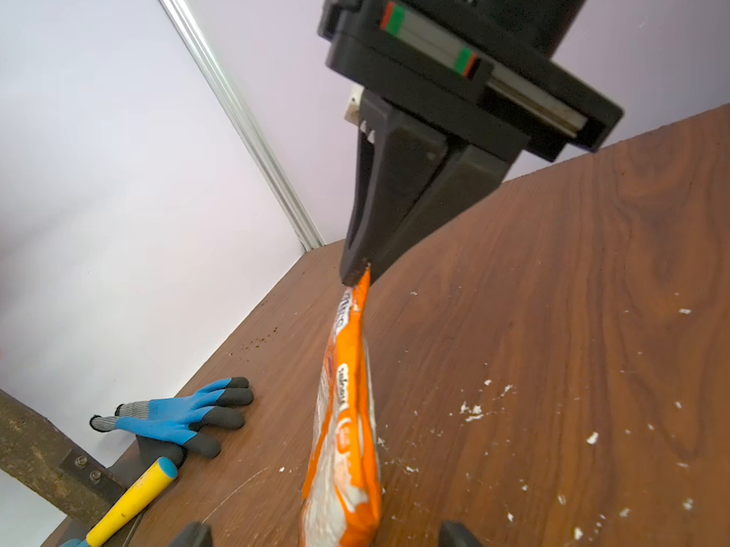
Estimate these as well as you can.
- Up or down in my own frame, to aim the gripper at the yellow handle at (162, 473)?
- down
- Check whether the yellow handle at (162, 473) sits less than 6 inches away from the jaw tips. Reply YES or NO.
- NO
